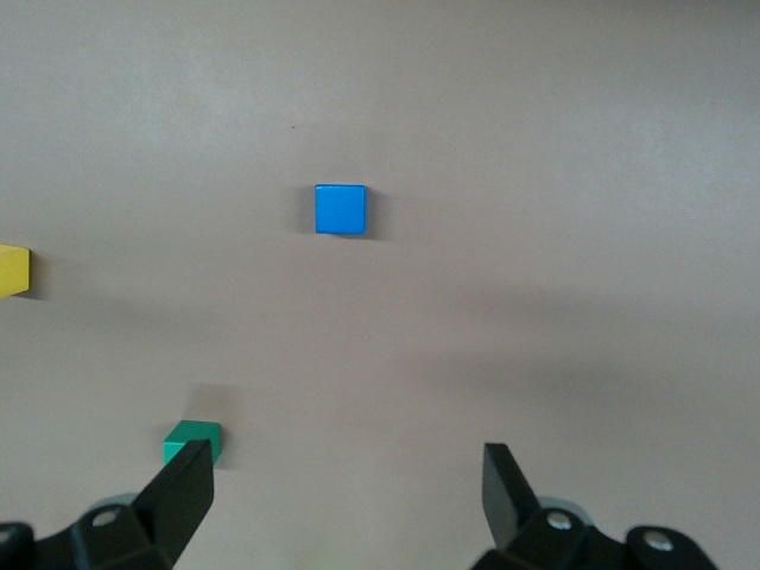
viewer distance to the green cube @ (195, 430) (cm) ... 56.2
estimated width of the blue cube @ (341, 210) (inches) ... 2.1
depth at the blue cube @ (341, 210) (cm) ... 46.5
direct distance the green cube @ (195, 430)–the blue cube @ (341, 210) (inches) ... 13.0
